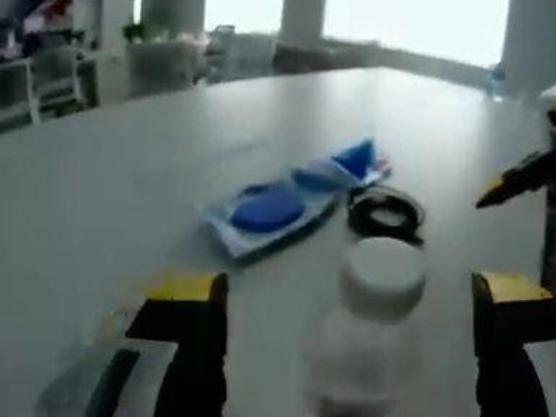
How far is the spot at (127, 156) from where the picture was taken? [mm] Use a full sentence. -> The distance between the lens and the spot at (127, 156) is 576 millimetres.
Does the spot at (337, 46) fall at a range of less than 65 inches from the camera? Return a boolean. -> false
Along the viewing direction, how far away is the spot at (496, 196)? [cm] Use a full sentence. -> The spot at (496, 196) lies at roughly 29.0 centimetres from the camera.
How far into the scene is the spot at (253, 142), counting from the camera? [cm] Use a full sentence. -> The range from the camera to the spot at (253, 142) is 65.5 centimetres.
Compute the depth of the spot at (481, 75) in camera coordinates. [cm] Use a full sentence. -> The distance from the camera to the spot at (481, 75) is 175.2 centimetres.
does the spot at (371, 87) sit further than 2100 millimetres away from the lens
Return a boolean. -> false
